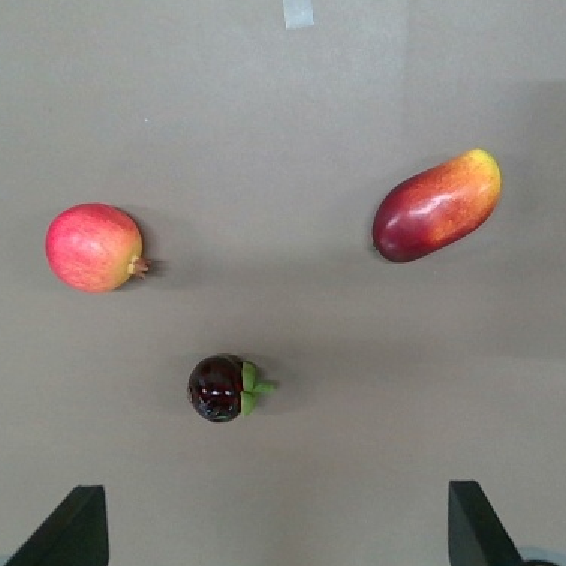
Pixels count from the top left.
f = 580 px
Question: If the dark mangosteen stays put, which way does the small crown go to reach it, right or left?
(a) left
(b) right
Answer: b

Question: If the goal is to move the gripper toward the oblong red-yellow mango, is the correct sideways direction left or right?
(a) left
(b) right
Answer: b

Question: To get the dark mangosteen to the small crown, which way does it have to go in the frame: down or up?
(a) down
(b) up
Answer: b

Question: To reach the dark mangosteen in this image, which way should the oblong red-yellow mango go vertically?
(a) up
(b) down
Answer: b

